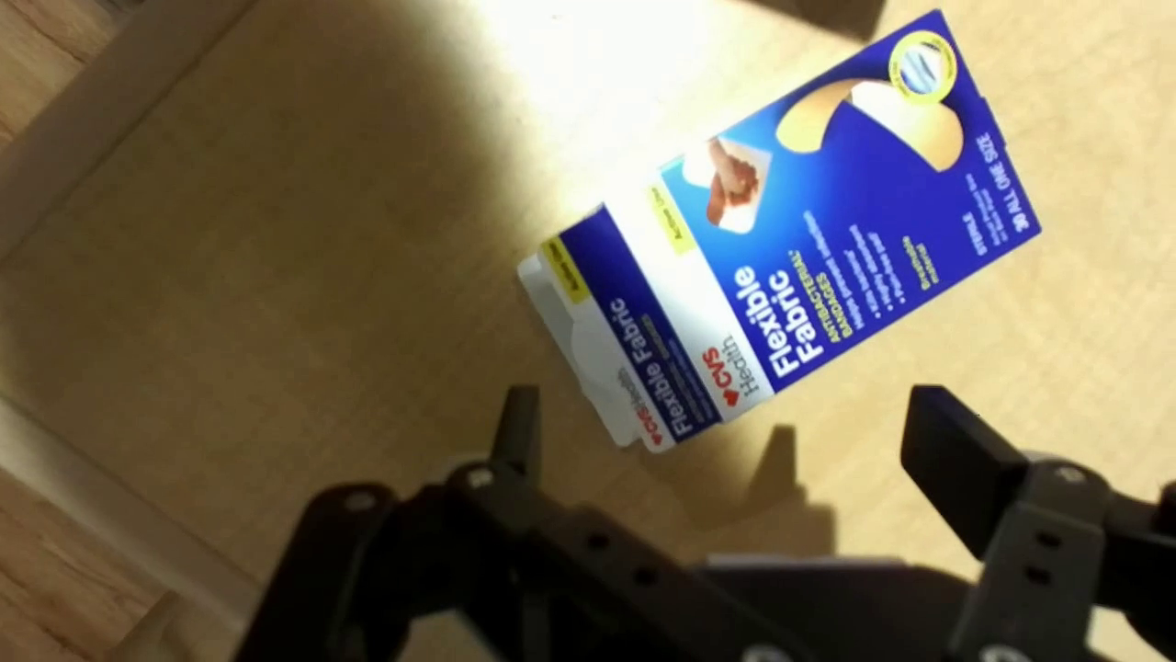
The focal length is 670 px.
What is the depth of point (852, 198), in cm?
18.2
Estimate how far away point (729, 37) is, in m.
0.205
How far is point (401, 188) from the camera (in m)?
0.196
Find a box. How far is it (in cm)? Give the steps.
Pixel: (737, 268)
Edges: (571, 363), (995, 121)
Apparent span = √((995 - 571)² + (363 - 121)²) = 488 px
Actual span ≈ 13.5 cm
Depth = focal length · actual span / apparent span = 670 · 13.5 / 488 = 18.5 cm
